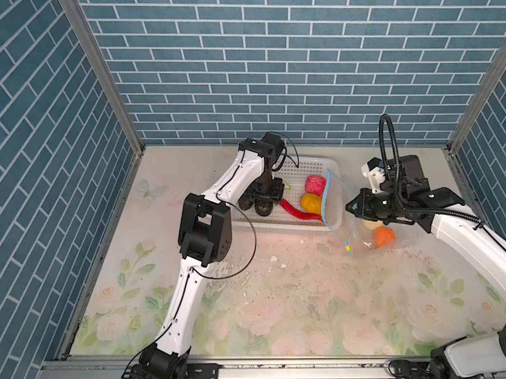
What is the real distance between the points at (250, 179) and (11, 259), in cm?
51.6
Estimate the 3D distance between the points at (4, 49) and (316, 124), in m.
0.864
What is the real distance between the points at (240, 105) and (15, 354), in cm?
85.9
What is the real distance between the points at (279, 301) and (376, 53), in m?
0.761
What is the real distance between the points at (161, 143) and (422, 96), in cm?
95.5
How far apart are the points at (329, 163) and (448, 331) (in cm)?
55.4
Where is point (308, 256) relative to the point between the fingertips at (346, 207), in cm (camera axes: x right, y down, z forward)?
-8.6, 15.4, 11.6
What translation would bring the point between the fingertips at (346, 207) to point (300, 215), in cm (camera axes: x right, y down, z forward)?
-10.6, 4.2, 17.8
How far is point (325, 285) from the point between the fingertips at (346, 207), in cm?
23.4
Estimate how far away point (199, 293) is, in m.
0.670
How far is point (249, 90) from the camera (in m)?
1.087
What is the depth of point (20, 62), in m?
0.710
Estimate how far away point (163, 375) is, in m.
0.646
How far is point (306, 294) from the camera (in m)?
0.887
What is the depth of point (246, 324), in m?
0.837
